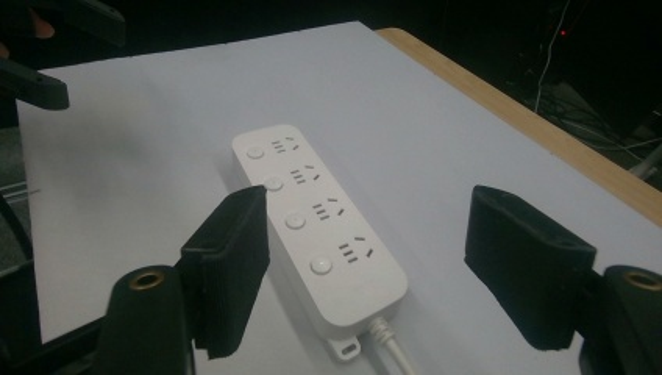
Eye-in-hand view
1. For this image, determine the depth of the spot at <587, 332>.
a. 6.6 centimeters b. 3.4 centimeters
a.
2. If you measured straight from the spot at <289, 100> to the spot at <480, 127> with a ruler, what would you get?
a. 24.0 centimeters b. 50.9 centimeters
a.
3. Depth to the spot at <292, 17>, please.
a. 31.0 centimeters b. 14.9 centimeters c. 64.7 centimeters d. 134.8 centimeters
c.
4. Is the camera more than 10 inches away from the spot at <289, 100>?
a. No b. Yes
b.
